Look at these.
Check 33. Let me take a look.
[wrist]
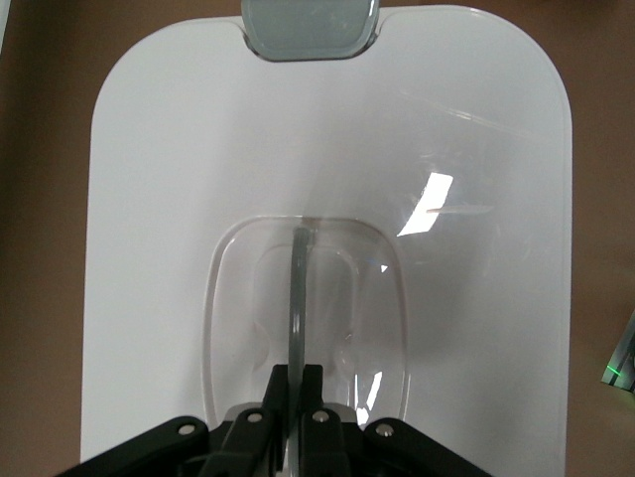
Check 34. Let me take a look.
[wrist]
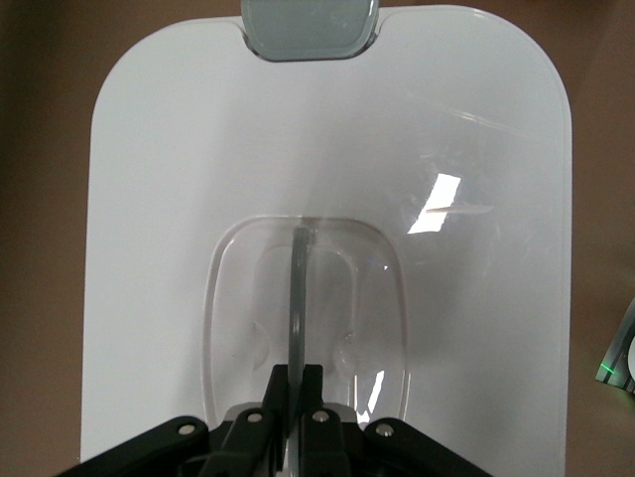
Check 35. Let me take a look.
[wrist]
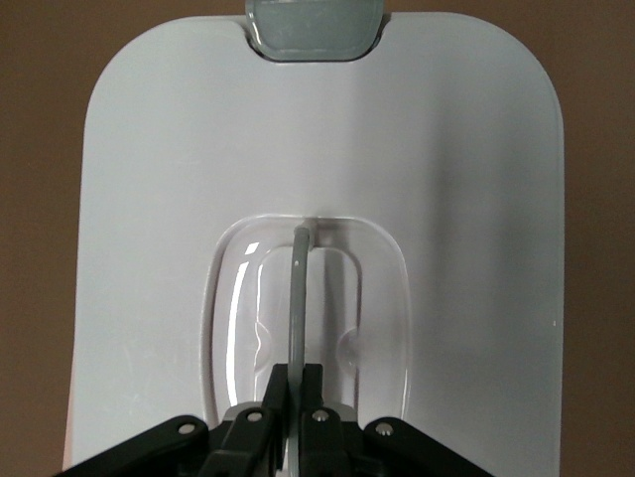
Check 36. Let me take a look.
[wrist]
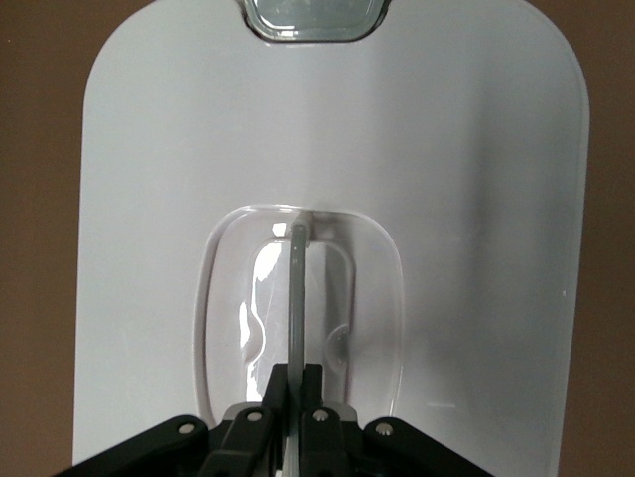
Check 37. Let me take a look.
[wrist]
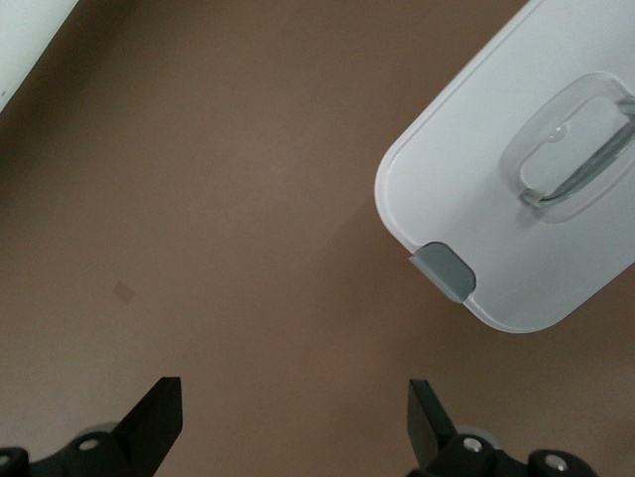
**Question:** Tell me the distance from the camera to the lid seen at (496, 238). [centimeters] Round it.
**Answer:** Around 35 centimetres

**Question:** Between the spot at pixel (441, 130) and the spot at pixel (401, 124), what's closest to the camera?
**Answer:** The spot at pixel (441, 130)

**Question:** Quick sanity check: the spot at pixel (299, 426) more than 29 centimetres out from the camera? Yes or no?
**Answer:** Yes

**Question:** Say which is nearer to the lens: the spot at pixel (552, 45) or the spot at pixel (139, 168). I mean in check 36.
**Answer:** The spot at pixel (552, 45)

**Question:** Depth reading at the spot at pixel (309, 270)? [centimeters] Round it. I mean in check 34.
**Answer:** Around 17 centimetres

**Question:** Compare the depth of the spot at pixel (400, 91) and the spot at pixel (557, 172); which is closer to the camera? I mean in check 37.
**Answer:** The spot at pixel (557, 172)

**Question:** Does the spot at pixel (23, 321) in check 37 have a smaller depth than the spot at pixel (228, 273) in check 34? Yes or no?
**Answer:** No

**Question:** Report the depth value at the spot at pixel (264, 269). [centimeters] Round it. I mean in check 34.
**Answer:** Around 18 centimetres

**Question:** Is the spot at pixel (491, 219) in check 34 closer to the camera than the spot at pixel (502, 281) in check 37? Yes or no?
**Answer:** Yes

